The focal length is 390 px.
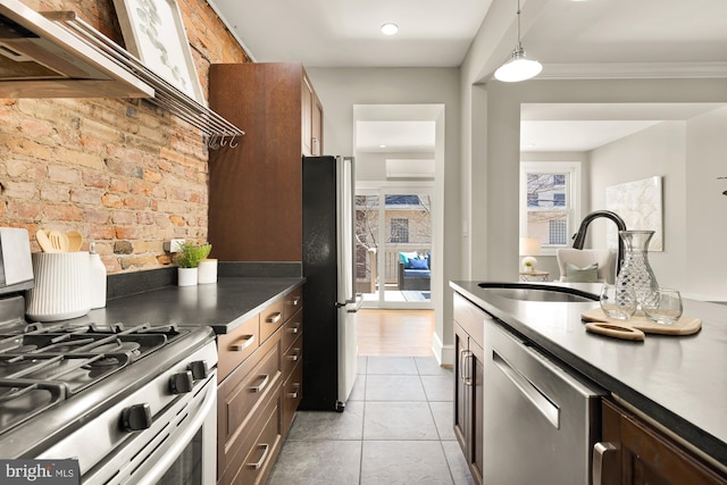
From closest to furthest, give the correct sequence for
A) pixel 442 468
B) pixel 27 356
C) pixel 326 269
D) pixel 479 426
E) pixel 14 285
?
pixel 27 356
pixel 14 285
pixel 479 426
pixel 442 468
pixel 326 269

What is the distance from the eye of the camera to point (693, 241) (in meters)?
4.13

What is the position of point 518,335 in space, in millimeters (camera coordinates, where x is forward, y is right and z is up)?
(1219, 490, -294)

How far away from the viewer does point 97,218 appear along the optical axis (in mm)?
1594

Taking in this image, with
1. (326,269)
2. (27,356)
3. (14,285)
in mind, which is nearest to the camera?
(27,356)

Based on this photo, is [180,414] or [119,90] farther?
[119,90]

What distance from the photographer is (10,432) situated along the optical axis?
50cm

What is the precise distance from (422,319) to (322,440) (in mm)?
3428

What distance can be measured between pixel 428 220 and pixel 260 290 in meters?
4.70

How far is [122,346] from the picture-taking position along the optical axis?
87 cm

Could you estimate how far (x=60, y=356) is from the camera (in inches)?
30.3

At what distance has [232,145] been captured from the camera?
103 inches

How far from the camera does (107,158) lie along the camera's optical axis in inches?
65.2

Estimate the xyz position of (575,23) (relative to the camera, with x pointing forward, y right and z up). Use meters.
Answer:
(2.79, 1.54, 1.59)

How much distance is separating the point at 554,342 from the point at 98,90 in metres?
1.51

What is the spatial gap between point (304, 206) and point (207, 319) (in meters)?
1.43

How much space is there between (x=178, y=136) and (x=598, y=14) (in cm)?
292

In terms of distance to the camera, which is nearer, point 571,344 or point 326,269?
point 571,344

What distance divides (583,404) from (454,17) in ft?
9.28

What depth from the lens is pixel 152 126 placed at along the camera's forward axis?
1973mm

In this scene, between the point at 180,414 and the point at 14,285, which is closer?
the point at 180,414

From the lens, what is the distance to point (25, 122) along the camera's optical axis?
1.27 metres

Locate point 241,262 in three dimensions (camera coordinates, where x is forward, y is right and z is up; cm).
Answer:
(262, -83, -14)
